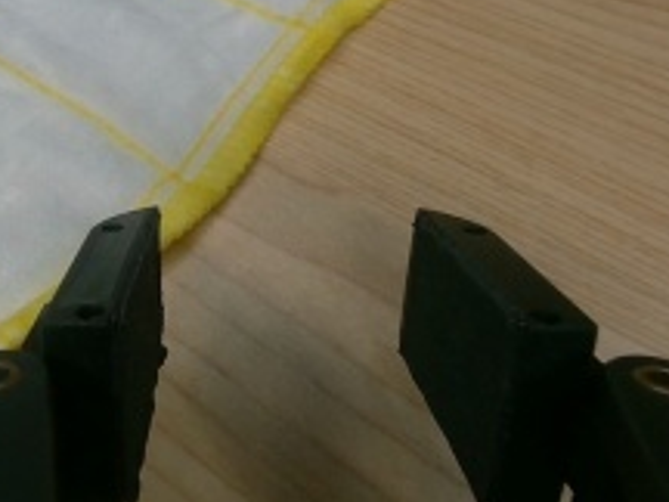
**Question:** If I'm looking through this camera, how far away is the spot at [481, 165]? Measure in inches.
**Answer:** About 5.6 in.

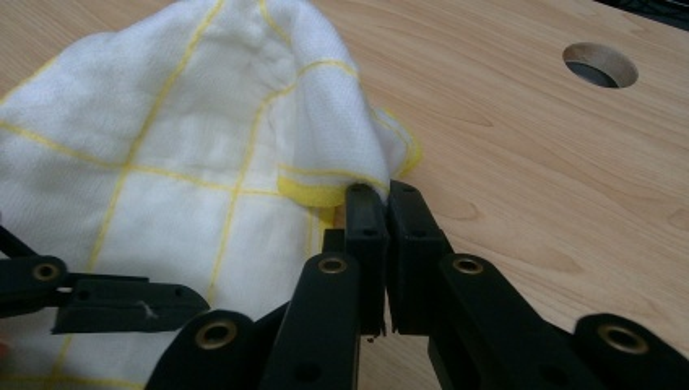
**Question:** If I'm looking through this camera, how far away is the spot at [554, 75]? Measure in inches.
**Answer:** About 9.4 in.

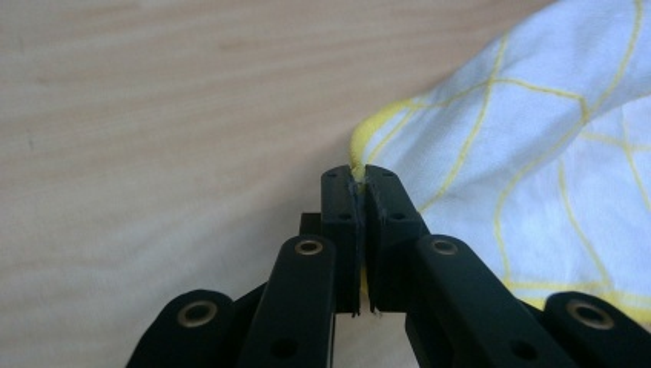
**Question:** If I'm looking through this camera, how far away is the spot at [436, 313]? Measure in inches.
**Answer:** About 2.4 in.

